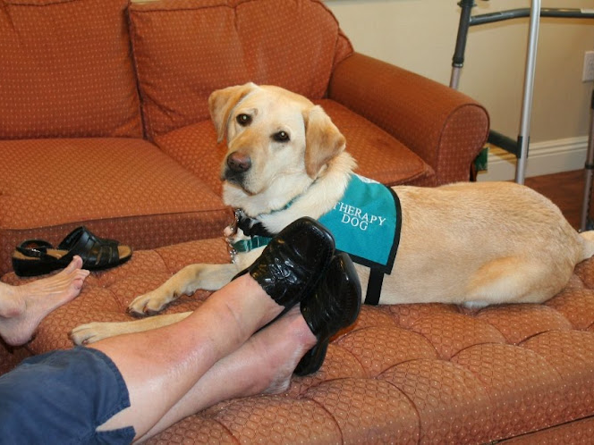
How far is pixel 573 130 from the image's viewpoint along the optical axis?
15.8 ft

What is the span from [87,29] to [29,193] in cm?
92

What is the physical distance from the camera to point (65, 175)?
8.67ft

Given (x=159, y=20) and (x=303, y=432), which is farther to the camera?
(x=159, y=20)

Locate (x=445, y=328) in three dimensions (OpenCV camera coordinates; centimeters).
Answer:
(39, 28, 195)

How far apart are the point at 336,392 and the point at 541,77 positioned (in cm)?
348

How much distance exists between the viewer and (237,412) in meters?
1.60

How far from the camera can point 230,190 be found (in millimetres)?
2180

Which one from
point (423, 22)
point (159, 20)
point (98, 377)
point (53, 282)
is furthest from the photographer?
point (423, 22)

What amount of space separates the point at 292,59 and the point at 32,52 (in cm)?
110

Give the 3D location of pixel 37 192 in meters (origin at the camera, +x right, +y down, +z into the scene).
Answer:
(-0.86, -0.10, 2.49)

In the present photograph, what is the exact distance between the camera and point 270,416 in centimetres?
158

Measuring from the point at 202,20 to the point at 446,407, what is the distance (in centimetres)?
214

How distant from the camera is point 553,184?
4569 mm

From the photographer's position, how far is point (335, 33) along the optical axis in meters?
3.48

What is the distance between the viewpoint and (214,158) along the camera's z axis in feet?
9.66

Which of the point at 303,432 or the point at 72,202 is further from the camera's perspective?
the point at 72,202

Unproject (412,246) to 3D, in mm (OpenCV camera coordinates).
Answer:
(320, 66, 2060)

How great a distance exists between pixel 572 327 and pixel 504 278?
0.22m

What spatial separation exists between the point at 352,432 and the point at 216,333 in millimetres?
362

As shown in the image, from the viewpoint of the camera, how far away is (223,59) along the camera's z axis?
10.5 ft

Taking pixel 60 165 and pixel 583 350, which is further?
pixel 60 165

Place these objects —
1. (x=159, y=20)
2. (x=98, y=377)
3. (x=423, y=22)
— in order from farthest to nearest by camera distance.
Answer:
(x=423, y=22), (x=159, y=20), (x=98, y=377)
